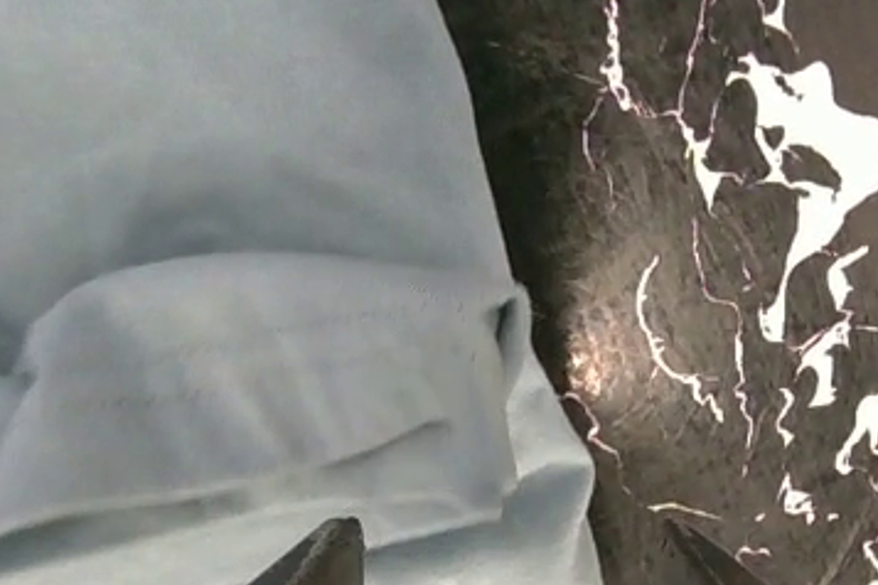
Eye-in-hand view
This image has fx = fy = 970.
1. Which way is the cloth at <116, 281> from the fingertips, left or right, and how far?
66 mm left.
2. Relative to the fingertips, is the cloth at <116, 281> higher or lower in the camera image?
Higher.
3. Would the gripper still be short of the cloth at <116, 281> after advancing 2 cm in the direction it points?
Yes.
